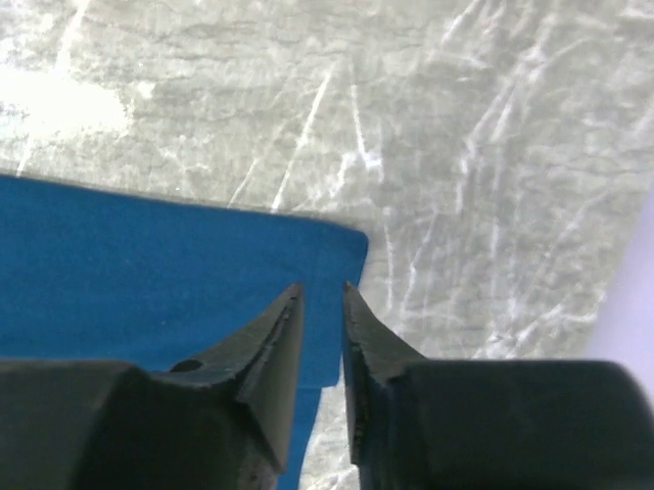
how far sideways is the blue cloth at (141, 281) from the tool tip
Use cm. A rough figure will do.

Roughly 10 cm to the left.

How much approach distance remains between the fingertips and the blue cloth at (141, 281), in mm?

39 mm.

